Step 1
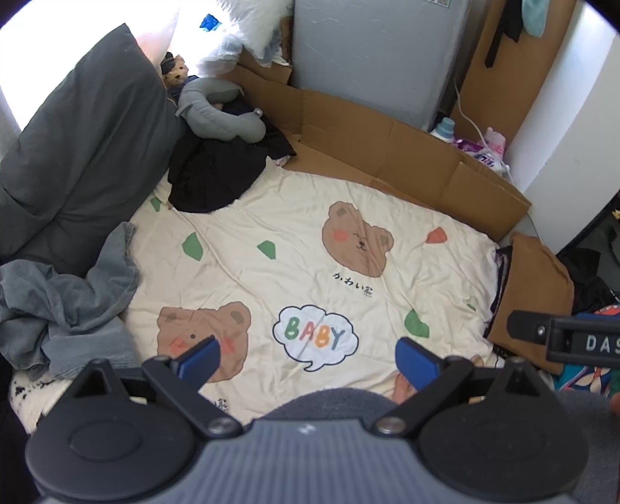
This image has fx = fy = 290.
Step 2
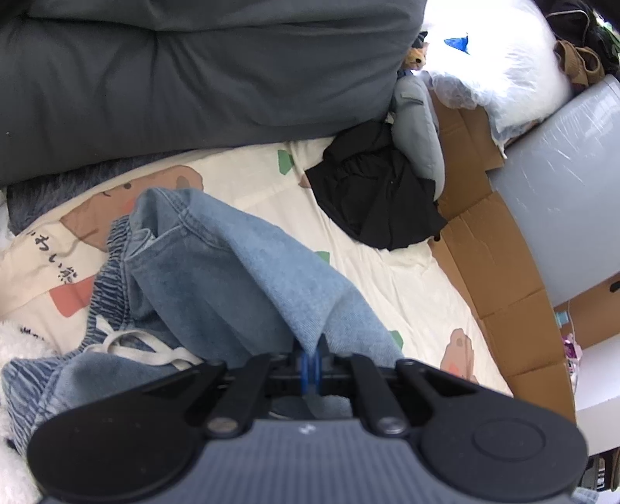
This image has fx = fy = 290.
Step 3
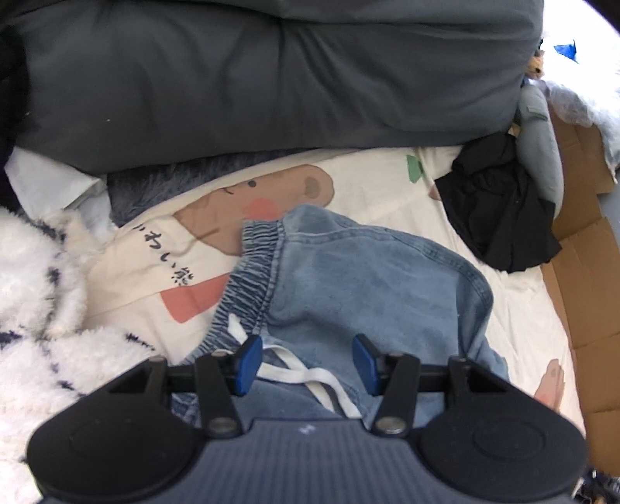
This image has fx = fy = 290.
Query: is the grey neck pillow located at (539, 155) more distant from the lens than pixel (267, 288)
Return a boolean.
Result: True
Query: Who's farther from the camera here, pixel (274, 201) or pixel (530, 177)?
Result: Pixel (530, 177)
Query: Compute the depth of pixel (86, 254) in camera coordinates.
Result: 21.4 centimeters
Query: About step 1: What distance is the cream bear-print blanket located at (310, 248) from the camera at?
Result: 70.1 centimeters
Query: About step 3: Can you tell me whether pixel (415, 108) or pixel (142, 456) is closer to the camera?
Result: Pixel (142, 456)
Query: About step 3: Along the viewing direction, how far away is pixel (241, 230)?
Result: 31.3 centimeters
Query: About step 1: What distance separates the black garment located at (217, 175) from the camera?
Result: 71.4 centimeters
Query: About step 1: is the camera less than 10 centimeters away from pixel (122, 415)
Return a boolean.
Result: True
